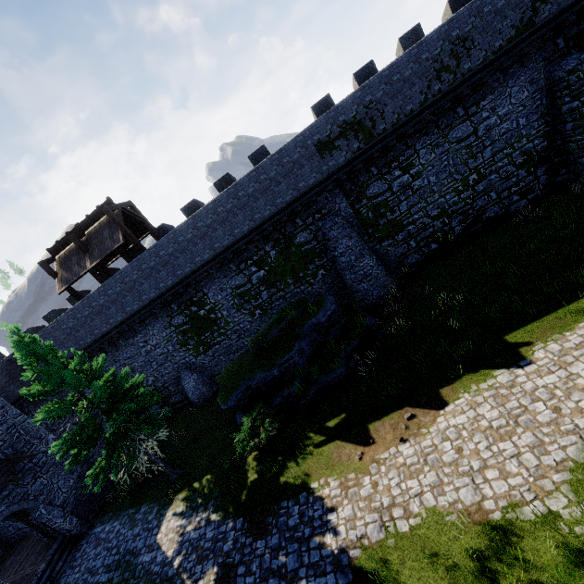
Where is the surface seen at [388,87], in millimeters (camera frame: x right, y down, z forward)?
(4677, -9977, 14466)

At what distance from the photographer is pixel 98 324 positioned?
64.7 feet

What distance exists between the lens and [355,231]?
17.4 m

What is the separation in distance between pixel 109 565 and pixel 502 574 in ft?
52.9

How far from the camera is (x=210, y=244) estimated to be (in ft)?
57.7

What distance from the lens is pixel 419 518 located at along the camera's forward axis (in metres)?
8.01

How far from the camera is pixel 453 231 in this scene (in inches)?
699

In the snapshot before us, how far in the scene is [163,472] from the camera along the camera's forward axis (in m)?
16.9

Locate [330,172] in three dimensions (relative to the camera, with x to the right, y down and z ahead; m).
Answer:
(2.07, -6.43, 15.94)

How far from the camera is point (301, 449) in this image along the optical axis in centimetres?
1235

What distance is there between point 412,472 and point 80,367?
14403mm

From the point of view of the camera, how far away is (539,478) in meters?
7.14

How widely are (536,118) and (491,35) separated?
4816 millimetres

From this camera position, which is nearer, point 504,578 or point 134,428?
point 504,578

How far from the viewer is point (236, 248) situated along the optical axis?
699 inches

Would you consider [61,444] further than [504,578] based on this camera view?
Yes

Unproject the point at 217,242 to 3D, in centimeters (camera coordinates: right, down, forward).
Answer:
(-439, -291, 1753)

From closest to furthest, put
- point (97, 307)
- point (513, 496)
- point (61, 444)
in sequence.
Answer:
1. point (513, 496)
2. point (61, 444)
3. point (97, 307)

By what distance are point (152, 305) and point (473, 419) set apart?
1812cm

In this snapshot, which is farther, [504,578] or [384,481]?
[384,481]

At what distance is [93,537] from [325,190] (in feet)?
75.6

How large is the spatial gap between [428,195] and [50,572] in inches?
1129

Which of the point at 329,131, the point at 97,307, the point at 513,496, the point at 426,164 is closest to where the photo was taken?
the point at 513,496
